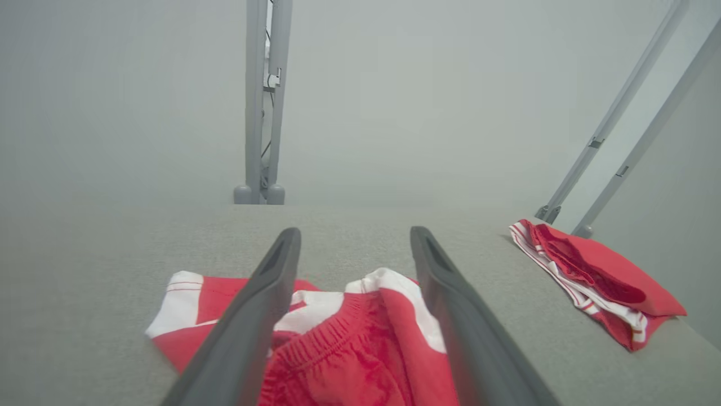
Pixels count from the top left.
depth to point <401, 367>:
5.7in.
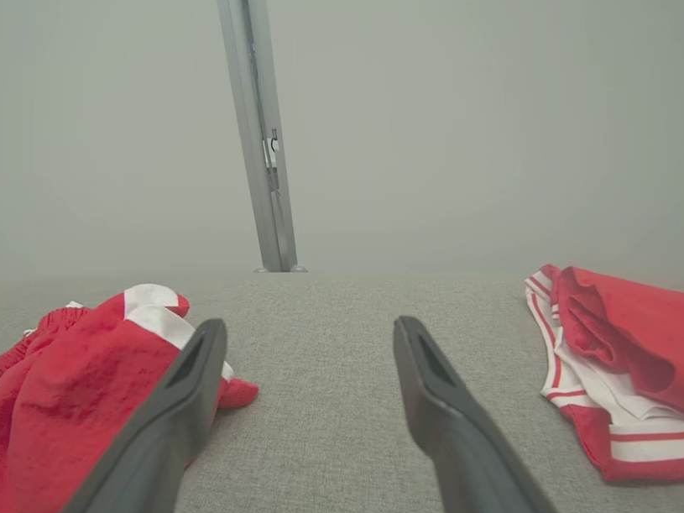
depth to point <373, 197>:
29.7in.
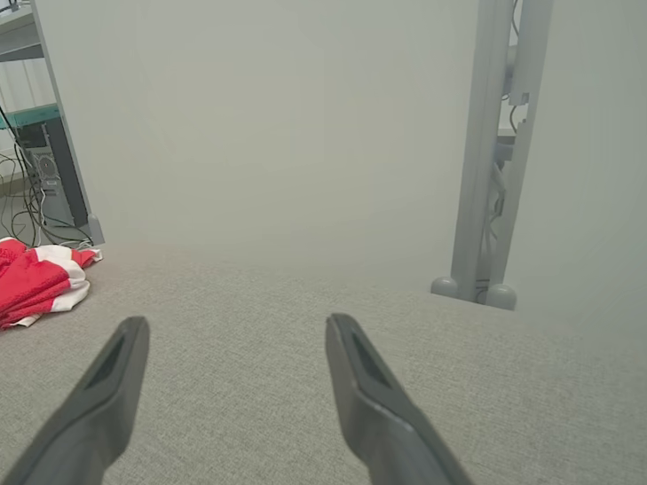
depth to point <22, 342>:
13.0in.
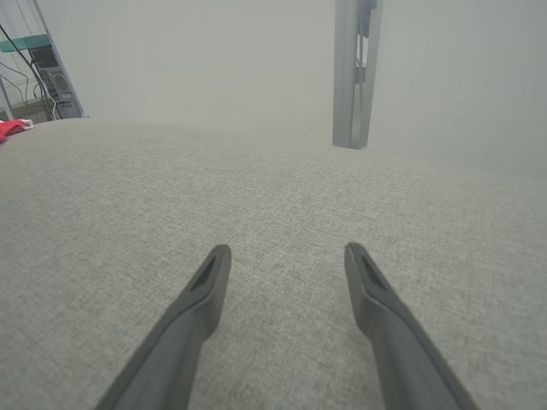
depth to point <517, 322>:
3.5in.
